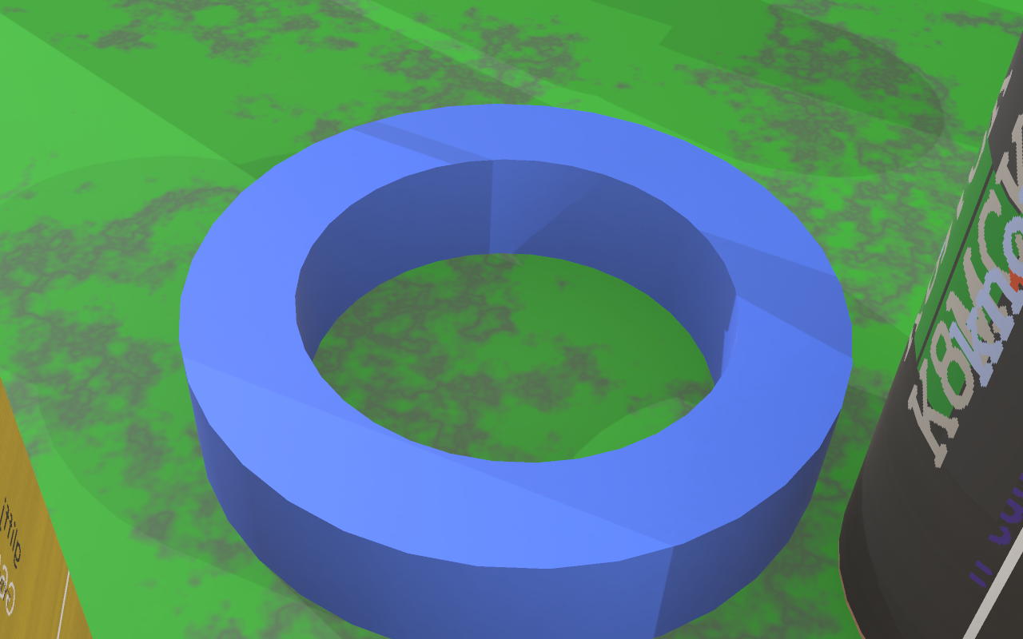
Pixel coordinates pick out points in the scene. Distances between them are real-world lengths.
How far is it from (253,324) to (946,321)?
109mm

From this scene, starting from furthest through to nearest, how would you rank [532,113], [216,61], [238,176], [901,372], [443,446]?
[216,61] > [238,176] > [532,113] > [443,446] > [901,372]

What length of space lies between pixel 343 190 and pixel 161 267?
0.045 meters

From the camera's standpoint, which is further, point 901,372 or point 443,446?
point 443,446

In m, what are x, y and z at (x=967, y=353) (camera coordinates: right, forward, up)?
(0.055, 0.151, -0.004)

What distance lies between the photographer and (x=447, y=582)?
0.177m

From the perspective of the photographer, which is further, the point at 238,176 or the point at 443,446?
the point at 238,176

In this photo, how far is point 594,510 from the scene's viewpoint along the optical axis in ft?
0.591

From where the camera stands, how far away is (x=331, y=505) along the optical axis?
179mm

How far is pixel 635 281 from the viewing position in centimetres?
25.0

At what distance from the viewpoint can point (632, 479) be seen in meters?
0.185

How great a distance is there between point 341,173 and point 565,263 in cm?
5.1

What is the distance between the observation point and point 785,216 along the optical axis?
23.2 centimetres

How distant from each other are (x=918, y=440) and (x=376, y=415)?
98 mm

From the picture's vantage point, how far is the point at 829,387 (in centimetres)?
20.0

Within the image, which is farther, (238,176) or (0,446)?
(238,176)

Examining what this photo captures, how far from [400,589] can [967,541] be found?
0.078 meters

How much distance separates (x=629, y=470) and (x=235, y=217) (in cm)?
8.8

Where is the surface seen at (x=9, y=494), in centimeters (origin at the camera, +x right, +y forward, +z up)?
(-4.9, 12.1, -1.7)

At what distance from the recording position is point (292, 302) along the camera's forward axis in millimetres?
209

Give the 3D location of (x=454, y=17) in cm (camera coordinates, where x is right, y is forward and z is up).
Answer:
(-1.5, 32.5, 7.9)

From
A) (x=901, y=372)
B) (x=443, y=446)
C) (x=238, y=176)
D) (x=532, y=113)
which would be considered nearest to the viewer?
(x=901, y=372)

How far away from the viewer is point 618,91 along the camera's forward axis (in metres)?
0.303
